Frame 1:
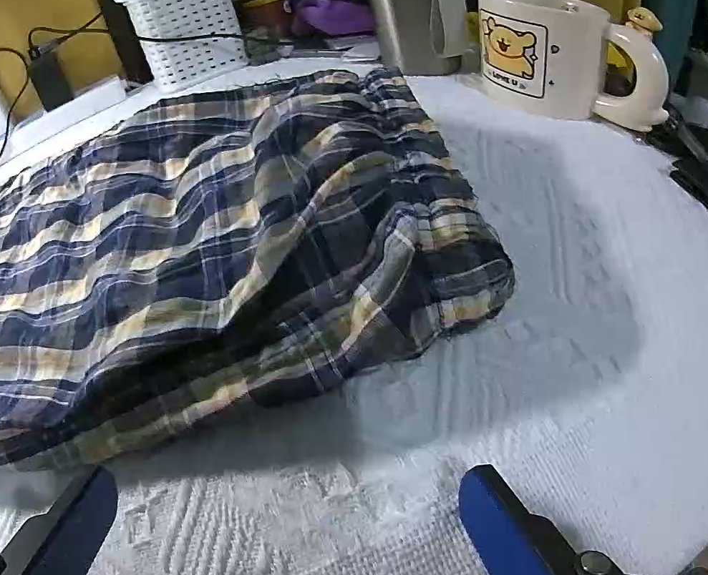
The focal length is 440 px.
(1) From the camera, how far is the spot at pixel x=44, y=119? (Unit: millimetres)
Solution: 389 mm
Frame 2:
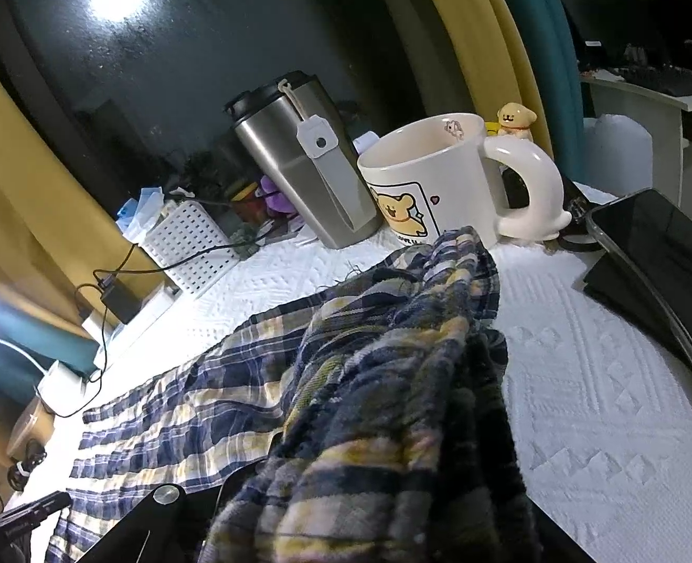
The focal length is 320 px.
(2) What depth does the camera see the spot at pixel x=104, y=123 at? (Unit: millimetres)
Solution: 342 mm
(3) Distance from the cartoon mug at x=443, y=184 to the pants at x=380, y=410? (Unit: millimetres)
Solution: 154 mm
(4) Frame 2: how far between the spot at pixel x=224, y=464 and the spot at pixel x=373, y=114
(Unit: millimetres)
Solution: 560 mm
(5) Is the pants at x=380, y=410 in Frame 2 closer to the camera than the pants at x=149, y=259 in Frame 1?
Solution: Yes
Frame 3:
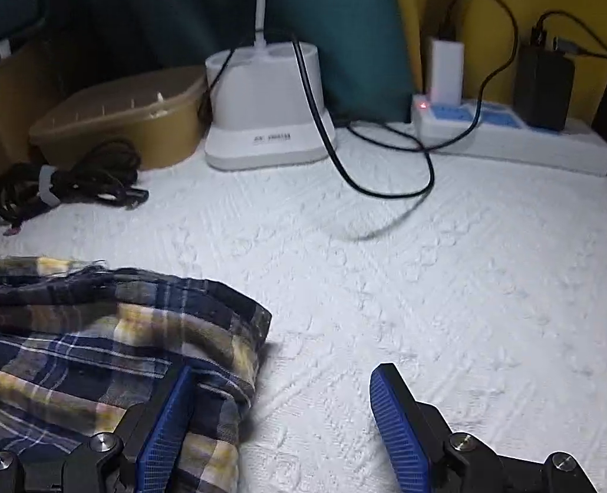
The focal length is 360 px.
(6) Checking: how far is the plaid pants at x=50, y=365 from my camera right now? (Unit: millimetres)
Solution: 99 mm
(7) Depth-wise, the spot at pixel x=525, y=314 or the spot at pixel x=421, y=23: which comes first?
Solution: The spot at pixel x=525, y=314
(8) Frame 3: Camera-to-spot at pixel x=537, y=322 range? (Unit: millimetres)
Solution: 144 mm
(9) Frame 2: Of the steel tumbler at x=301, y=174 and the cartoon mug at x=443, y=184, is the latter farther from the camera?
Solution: No
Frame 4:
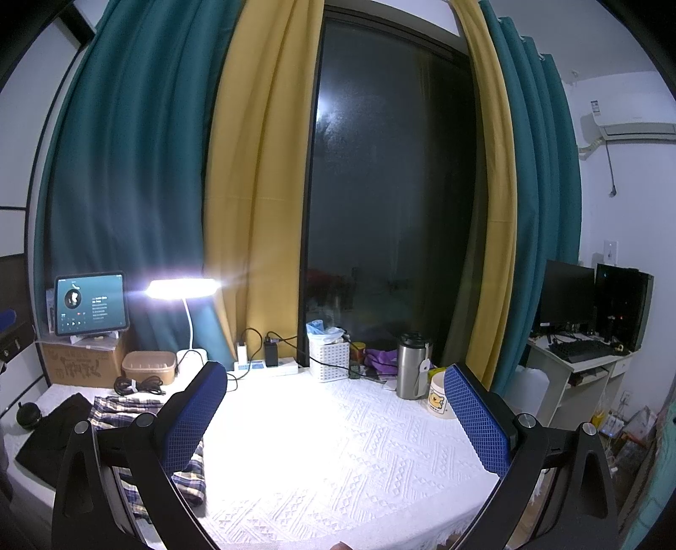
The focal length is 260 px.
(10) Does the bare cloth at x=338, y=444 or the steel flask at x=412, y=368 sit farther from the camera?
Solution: The steel flask
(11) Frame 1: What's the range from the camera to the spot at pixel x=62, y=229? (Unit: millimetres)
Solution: 199 mm
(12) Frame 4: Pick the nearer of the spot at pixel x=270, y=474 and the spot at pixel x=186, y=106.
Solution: The spot at pixel x=270, y=474
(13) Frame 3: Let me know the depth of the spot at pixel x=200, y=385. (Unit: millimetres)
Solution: 106 mm
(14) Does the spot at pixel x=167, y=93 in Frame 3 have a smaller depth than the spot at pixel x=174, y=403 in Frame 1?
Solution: No
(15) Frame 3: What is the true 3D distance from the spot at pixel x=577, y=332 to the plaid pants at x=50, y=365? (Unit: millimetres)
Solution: 227 mm
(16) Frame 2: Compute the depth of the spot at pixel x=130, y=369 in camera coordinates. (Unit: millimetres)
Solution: 375 mm
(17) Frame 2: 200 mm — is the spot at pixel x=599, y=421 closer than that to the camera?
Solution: Yes
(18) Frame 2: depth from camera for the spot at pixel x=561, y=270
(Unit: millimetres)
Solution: 162 mm
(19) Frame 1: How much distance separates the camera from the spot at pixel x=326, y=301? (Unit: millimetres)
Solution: 137 mm
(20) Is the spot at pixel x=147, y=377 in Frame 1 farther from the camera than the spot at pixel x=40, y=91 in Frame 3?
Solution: No
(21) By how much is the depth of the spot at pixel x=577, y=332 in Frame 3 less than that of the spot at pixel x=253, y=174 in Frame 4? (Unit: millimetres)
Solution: 439 mm
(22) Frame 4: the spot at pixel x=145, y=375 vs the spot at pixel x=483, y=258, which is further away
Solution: The spot at pixel x=483, y=258
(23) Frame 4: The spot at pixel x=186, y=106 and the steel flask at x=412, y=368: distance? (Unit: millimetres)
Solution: 825 mm
